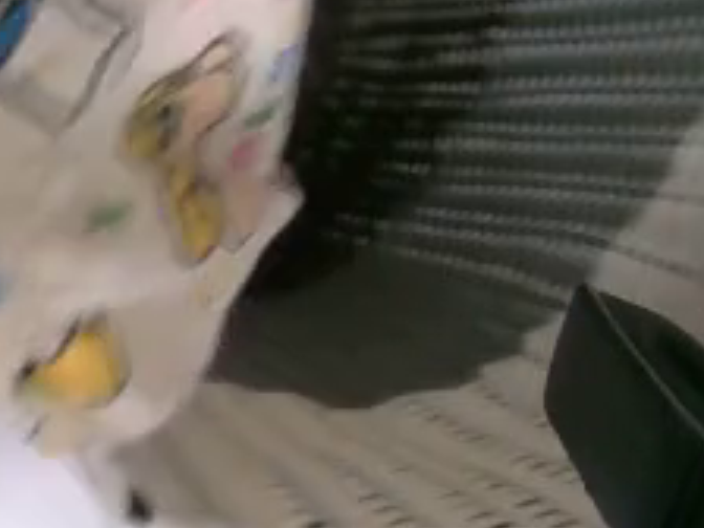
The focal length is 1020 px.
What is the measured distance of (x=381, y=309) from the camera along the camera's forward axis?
1.851ft

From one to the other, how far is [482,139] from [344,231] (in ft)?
0.314

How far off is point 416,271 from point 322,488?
278 millimetres

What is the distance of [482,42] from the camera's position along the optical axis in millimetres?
677

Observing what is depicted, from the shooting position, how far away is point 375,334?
0.535 meters

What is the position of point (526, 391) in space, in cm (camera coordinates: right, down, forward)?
(7.2, 5.5, 46.5)

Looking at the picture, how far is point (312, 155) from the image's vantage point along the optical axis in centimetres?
70.5

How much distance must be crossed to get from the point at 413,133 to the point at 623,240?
186 millimetres

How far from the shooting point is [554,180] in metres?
0.584

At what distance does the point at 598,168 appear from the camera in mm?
571

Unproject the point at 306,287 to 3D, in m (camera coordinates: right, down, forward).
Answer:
(-0.028, 0.014, 0.608)

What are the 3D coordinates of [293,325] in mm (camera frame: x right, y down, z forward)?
(-32, 32, 551)

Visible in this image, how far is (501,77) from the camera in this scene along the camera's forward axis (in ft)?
2.160

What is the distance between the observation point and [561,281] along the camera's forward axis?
53.2cm

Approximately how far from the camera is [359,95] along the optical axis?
27.82 inches

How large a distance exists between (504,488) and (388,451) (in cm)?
4.2
